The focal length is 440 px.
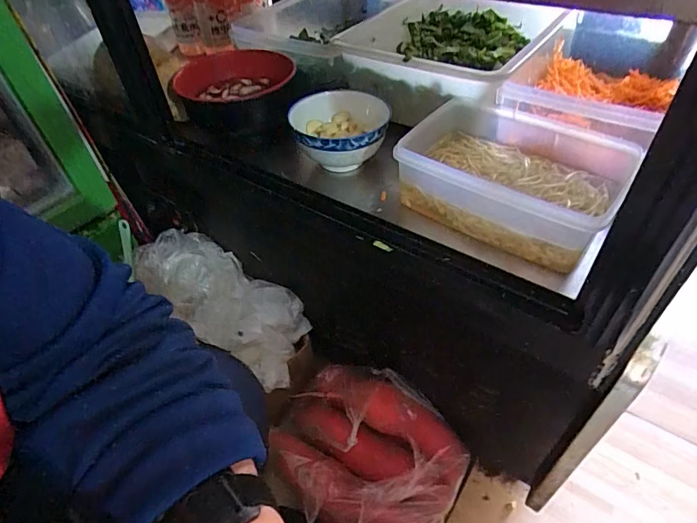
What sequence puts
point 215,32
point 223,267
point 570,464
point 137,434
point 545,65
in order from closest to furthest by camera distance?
point 137,434 → point 570,464 → point 545,65 → point 223,267 → point 215,32

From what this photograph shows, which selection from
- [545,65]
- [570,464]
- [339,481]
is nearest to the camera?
[570,464]

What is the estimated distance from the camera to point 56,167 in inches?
25.69

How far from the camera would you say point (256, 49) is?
65.1 cm

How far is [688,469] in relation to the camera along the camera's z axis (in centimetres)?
68.8

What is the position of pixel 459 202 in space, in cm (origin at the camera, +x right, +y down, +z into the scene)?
(11.4, -6.0, 45.1)

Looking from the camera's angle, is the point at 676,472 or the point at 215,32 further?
the point at 215,32

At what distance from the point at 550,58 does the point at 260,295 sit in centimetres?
55.9

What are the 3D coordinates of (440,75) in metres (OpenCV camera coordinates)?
(0.111, -0.224, 0.530)

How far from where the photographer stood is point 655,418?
740mm

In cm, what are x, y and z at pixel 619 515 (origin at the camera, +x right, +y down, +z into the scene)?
(40.2, 37.6, 65.0)

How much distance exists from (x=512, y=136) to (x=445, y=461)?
436 mm

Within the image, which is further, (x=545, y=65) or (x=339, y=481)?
(x=545, y=65)

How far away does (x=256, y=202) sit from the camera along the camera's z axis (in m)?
0.58

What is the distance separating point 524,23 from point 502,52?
0.312 ft

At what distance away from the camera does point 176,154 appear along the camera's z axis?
0.62 metres

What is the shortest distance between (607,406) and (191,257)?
56.7 centimetres

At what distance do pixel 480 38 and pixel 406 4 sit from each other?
0.14 meters

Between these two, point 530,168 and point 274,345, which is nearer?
point 530,168

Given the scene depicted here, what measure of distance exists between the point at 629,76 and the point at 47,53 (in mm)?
869

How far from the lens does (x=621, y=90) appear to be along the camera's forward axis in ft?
2.09

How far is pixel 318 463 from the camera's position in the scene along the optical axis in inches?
23.11

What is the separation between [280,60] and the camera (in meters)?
0.64
